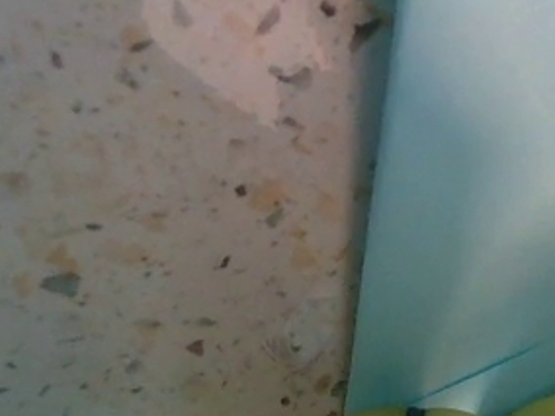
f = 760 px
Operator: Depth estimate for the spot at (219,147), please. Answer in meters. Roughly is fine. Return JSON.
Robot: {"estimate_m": 0.07}
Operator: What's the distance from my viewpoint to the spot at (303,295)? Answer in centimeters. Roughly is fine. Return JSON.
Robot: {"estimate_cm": 8}
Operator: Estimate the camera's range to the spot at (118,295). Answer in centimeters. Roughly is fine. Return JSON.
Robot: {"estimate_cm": 7}
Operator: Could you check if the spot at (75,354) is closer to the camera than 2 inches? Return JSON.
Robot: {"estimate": false}
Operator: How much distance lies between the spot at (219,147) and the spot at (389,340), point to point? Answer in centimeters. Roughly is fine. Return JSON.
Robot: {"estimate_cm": 3}
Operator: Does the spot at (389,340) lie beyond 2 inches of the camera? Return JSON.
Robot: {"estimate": true}
